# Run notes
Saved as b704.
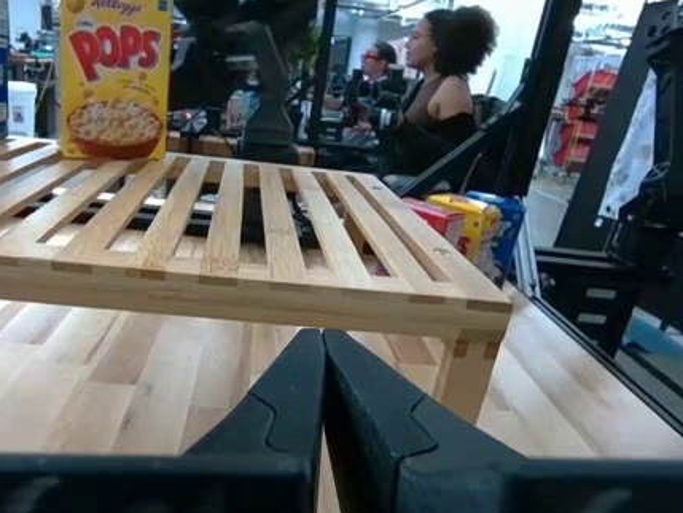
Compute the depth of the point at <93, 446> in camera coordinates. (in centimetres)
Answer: about 31.6 cm
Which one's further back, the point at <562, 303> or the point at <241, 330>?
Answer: the point at <562, 303>
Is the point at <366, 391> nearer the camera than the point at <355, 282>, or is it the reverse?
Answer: the point at <366, 391>
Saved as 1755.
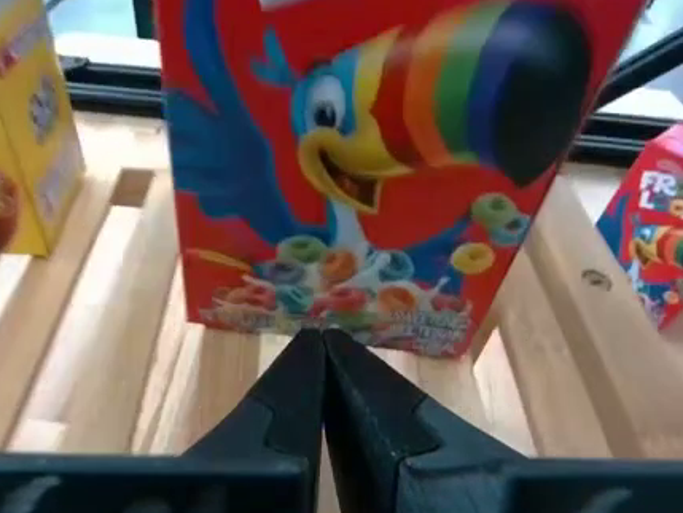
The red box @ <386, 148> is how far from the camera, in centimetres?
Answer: about 9.7 cm
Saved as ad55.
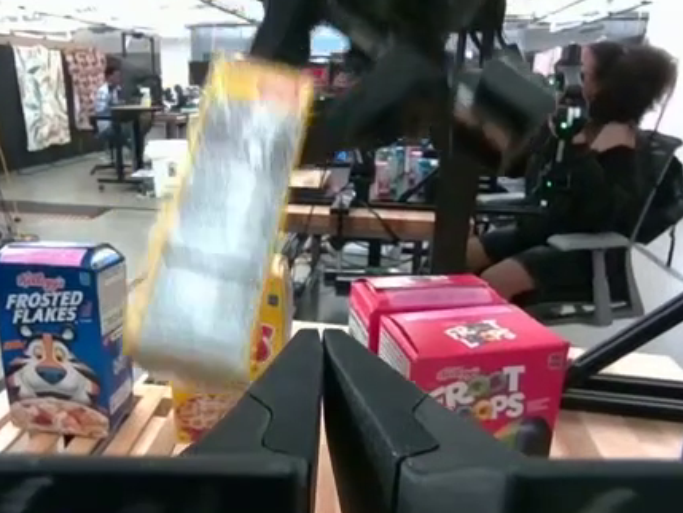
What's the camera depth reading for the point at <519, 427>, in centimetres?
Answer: about 24.0 cm
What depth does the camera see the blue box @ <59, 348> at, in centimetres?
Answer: about 31.0 cm
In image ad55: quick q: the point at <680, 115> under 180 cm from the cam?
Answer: no
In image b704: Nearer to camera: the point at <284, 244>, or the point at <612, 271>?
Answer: the point at <284, 244>
